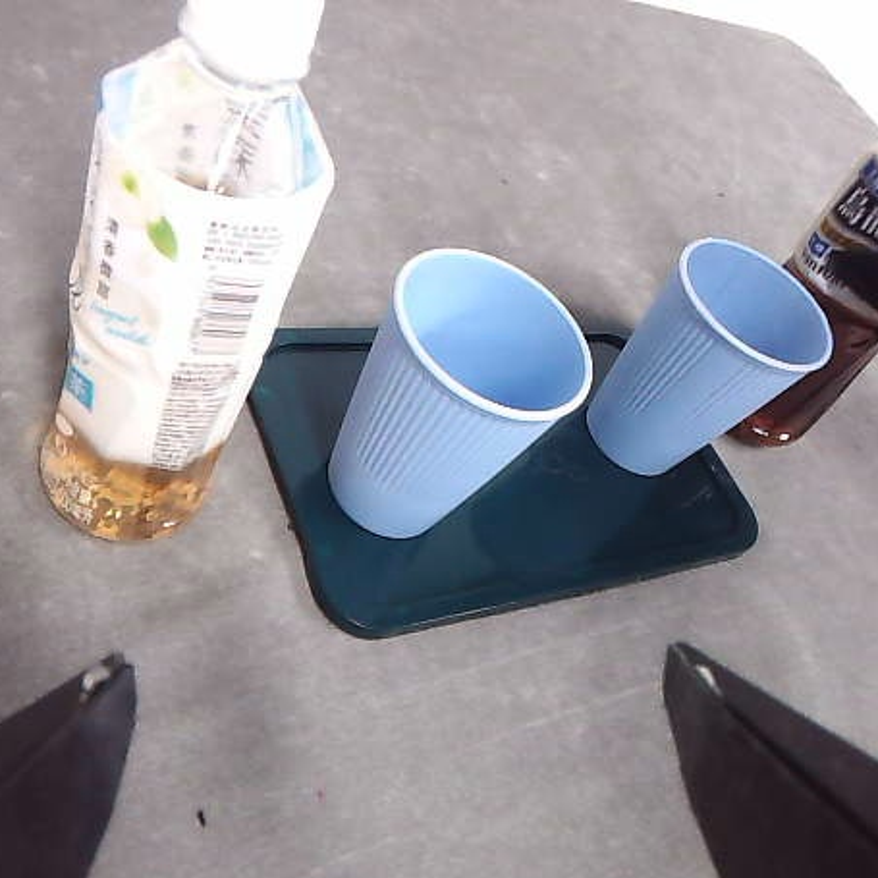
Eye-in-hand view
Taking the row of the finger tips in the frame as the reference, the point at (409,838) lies below it.
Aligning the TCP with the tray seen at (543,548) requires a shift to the right.
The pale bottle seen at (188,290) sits 15.7 cm from the gripper's fingertips.
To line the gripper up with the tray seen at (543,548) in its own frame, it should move 6.9 cm to the right and 12.2 cm down.
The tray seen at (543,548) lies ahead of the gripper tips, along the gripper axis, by 29.0 cm.
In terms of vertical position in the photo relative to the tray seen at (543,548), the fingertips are further down.
